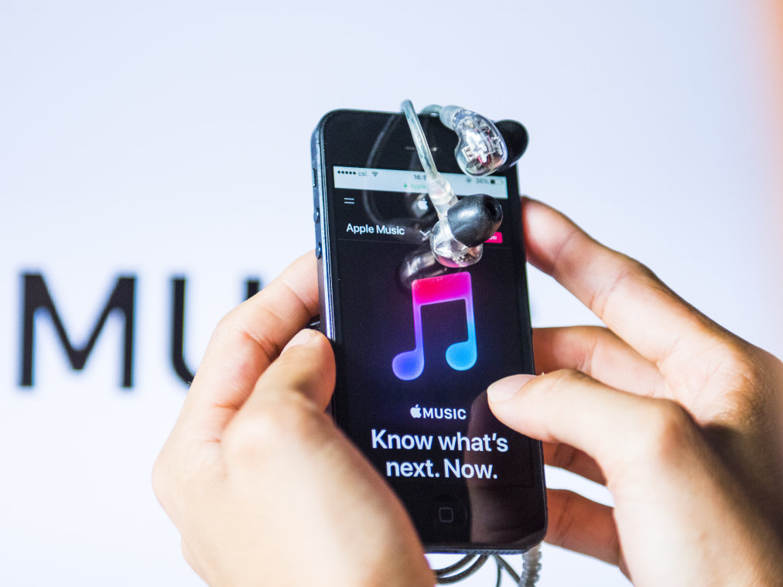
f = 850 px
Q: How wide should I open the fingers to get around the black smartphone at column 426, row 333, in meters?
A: 0.055 m.
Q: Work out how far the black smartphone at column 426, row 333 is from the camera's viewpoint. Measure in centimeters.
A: 23.9 cm.
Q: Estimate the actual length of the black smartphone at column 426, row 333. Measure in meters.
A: 0.126 m.
